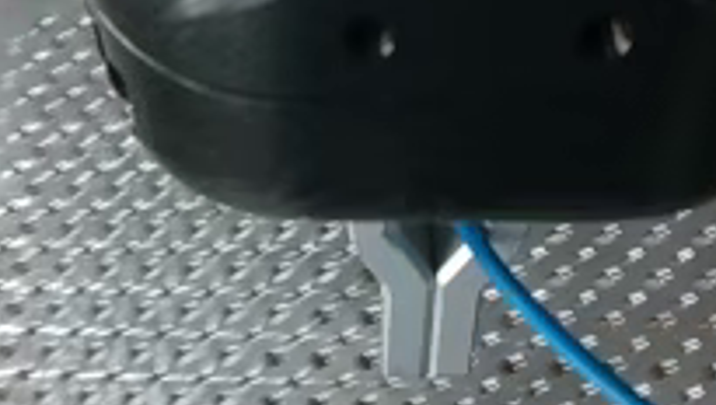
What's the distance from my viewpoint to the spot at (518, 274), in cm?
45.1 cm
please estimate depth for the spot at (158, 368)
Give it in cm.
45.1 cm
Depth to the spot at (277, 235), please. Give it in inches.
18.6 in
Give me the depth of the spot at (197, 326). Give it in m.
0.457 m
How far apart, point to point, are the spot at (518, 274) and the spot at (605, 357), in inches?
2.0 in
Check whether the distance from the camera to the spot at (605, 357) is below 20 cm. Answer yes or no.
no
